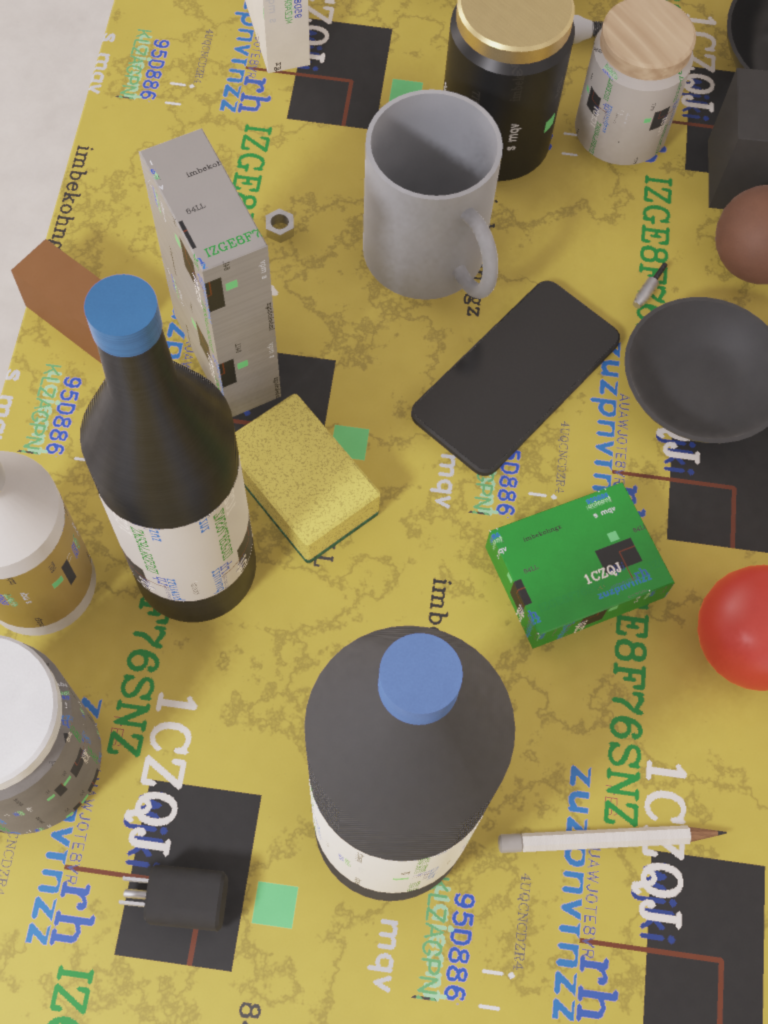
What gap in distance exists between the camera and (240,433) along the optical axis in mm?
807

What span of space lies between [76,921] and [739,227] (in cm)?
60.2

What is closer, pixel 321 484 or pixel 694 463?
pixel 321 484

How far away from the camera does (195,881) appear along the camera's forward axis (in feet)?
2.303

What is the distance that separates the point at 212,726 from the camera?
0.768 meters

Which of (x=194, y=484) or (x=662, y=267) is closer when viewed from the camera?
(x=194, y=484)

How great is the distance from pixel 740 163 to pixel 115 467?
1.668 feet

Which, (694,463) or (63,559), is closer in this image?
(63,559)

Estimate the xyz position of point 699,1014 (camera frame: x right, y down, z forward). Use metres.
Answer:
(0.175, 0.279, 0.712)

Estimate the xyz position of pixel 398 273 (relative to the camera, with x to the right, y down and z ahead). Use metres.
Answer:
(0.010, -0.161, 0.869)

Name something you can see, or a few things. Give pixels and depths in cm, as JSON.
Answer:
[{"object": "phone", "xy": [515, 377], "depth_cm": 85.9}, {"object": "bottle", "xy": [165, 461], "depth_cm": 60.6}]

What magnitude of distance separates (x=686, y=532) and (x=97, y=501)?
379 millimetres

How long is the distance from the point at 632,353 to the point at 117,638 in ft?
1.249

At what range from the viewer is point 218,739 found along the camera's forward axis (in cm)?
76.5

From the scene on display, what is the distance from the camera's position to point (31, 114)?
211.4cm

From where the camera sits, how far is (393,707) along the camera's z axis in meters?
0.463

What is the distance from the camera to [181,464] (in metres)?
0.611

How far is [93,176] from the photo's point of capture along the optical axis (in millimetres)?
923
